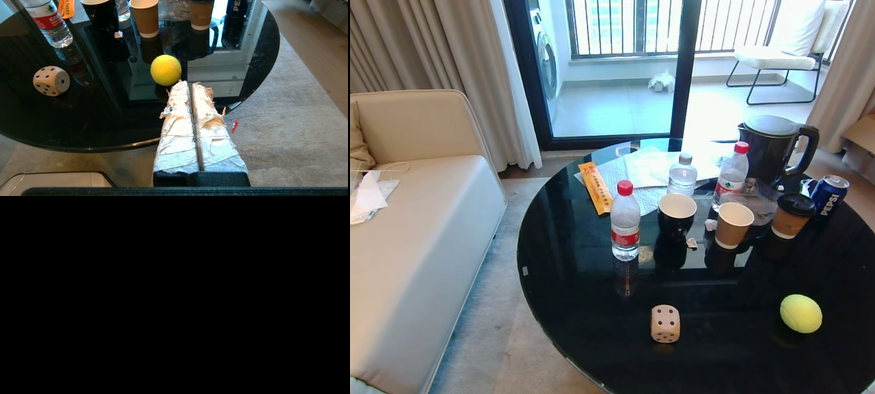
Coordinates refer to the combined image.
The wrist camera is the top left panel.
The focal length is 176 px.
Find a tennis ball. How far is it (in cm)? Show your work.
Position in the image: (165, 70)
Edge pixels: (154, 81), (177, 59)
Size in the image = √((177 − 154)² + (81 − 59)²) = 32 px
True size ≈ 6.7 cm
Depth = focal length × true size / size in the image = 176 × 6.7 / 32 = 36.9 cm
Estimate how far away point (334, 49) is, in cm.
112.6
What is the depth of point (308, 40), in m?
1.197
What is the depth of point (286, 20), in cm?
137.6
